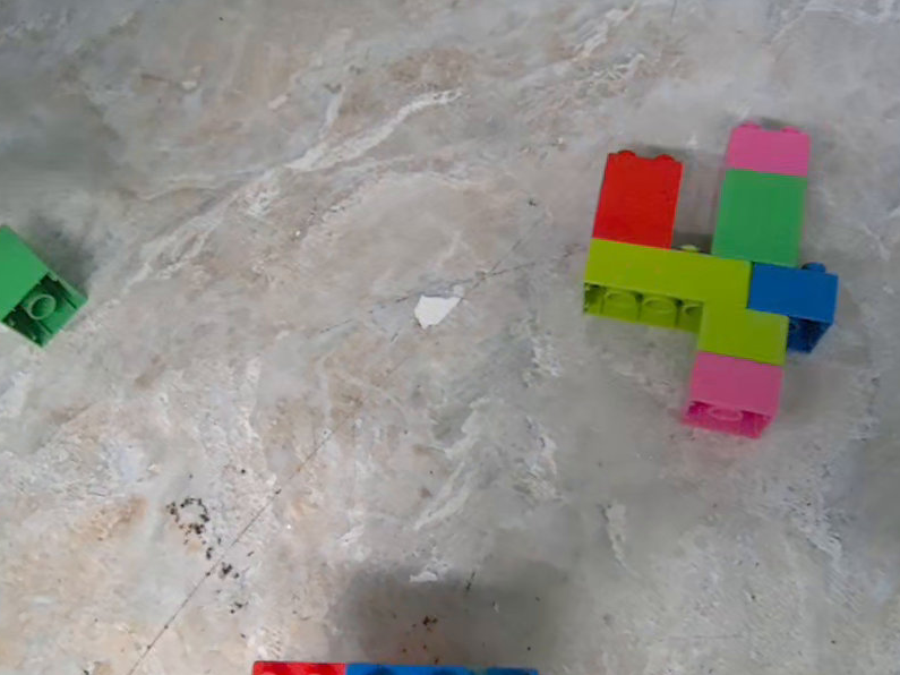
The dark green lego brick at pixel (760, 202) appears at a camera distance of 32 centimeters.
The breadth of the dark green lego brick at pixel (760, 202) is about 3 centimeters.
